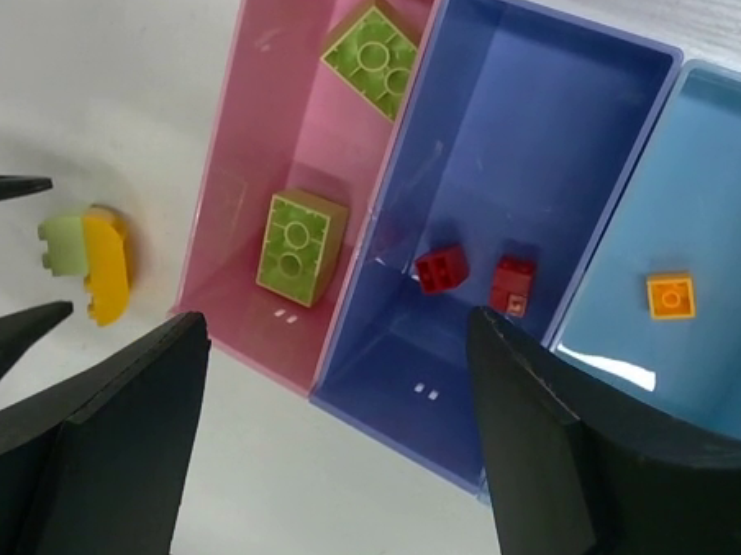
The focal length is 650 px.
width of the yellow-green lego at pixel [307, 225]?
3.5 centimetres.
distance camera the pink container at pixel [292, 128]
30.8 centimetres.
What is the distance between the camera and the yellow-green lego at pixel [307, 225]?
30.1 centimetres.
